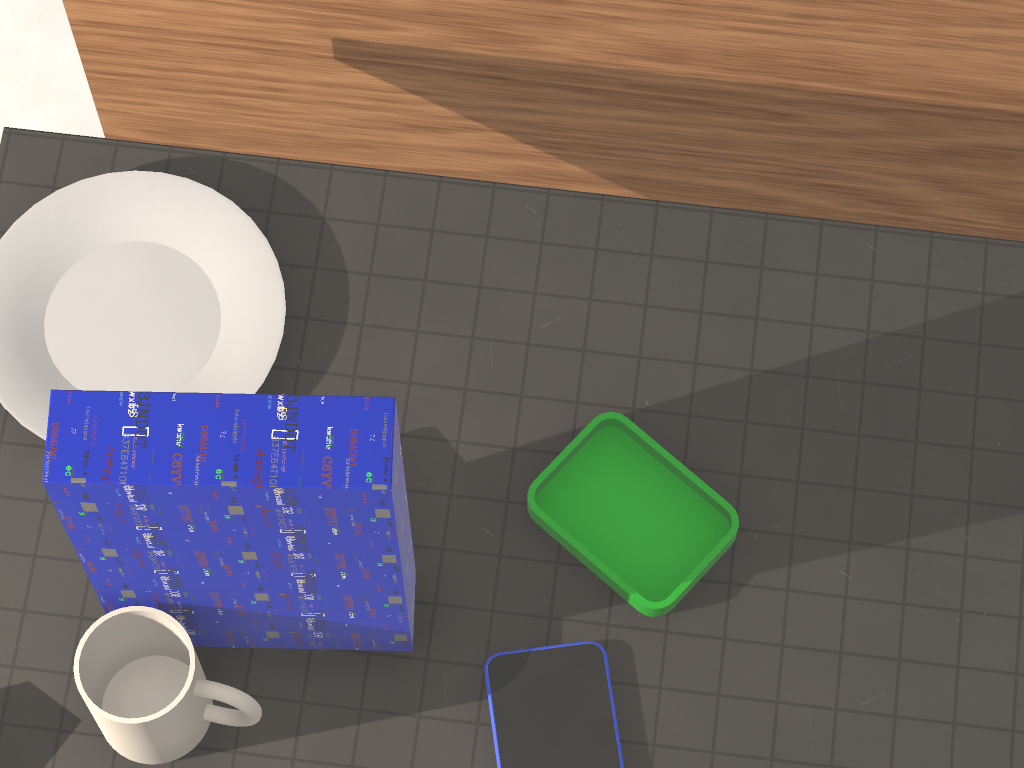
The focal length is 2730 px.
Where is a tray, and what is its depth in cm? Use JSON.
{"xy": [632, 514], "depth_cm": 169.3}
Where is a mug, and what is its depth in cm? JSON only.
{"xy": [147, 678], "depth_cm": 165.4}
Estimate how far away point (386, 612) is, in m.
1.588
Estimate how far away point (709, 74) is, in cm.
194.9
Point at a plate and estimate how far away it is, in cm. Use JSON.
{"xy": [135, 294], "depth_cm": 174.7}
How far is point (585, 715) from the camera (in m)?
1.640
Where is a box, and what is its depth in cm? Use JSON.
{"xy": [240, 513], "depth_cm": 142.8}
